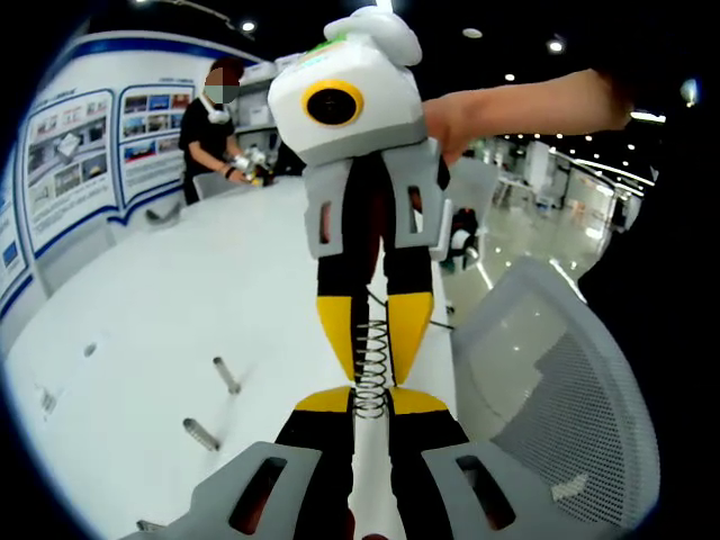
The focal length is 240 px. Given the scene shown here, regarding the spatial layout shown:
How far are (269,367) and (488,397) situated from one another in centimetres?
27.2

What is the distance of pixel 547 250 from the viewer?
2855mm

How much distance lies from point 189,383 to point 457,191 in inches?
51.80

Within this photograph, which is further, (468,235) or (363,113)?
(468,235)

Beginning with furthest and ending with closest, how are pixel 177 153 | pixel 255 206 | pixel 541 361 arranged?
pixel 177 153 > pixel 255 206 > pixel 541 361

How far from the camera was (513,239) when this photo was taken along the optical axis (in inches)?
121.05

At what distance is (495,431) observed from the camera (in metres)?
0.19

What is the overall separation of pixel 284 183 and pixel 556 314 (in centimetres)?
145.6

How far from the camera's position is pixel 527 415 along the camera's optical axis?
0.581 ft

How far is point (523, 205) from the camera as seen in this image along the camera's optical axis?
441.1cm

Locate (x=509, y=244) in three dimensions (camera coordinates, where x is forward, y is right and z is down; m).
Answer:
(2.900, 2.029, -0.432)

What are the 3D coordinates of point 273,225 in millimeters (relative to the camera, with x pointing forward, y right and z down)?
(689, -279, -154)

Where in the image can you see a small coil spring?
(371, 352)

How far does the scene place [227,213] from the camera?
2.666ft

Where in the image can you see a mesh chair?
[563,394]

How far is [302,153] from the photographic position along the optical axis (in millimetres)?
114

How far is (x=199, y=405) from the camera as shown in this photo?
198mm

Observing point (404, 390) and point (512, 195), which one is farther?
point (512, 195)

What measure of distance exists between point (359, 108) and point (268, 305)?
13.58 inches
